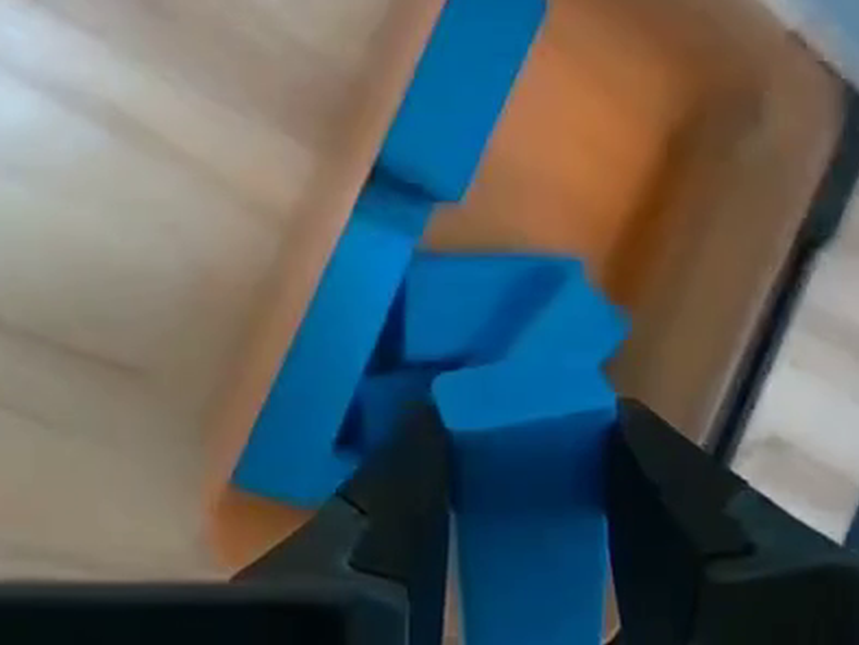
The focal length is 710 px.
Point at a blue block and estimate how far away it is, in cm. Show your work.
Position in the image: (493, 9)
Endpoints: (422, 59), (506, 96)
Apparent size = √((506 - 422)² + (96 - 59)²) = 92 px
Physical size ≈ 2.4 cm
Depth = focal length · physical size / apparent size = 710 · 2.4 / 92 = 18.5 cm
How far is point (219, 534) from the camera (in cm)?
21.8
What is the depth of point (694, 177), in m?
0.249
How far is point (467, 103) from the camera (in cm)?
18.3
